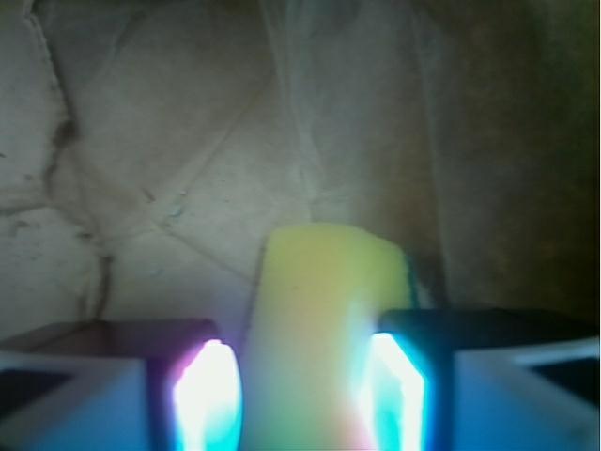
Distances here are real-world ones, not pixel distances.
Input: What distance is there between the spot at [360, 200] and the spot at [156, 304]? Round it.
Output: 2 in
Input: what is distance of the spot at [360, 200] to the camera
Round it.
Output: 3 in
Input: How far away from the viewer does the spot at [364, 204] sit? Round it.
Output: 3 in
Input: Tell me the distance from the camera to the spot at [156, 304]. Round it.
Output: 3 in
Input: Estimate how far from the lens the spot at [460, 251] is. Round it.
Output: 3 in
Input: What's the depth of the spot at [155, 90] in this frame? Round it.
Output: 3 in
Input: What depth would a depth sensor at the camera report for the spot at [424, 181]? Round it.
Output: 3 in
